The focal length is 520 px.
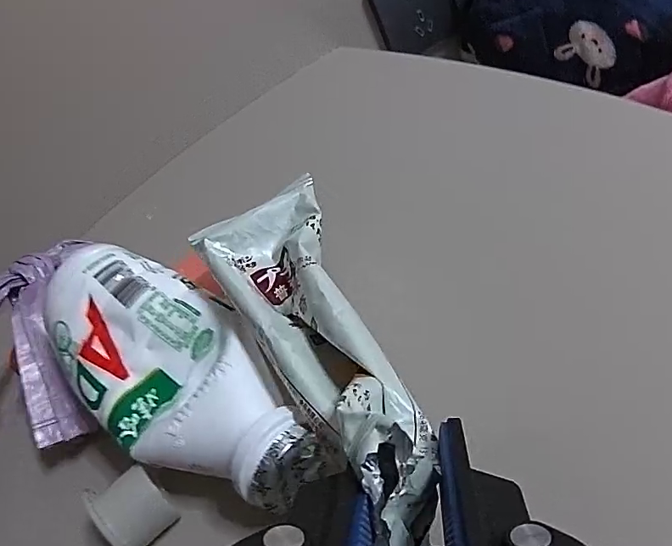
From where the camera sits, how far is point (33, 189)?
13.52 inches

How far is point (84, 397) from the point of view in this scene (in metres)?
0.175

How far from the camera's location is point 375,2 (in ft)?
1.382

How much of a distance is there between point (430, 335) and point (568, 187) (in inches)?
3.46

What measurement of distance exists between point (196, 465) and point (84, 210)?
0.296 metres

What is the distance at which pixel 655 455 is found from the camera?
0.115 m

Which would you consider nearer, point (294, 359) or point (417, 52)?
point (294, 359)

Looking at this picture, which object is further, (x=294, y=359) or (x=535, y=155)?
(x=535, y=155)

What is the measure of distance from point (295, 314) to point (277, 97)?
0.920 ft

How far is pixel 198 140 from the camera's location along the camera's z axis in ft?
1.327

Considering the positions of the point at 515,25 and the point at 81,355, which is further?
the point at 515,25

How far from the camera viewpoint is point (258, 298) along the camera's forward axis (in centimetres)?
16.4

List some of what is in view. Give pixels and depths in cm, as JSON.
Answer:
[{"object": "crumpled silver wrapper", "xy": [322, 332], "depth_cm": 15.0}, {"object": "small grey bottle cap", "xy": [131, 515], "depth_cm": 15.0}, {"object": "dark wall socket plate", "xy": [415, 2], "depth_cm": 43.8}]

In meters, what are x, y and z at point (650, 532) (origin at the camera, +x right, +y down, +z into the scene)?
(0.078, 0.066, 0.102)

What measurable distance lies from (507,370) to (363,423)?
0.068m

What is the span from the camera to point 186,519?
165 mm

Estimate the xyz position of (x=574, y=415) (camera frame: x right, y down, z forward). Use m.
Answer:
(0.068, 0.041, 0.134)

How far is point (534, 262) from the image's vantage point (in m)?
0.180
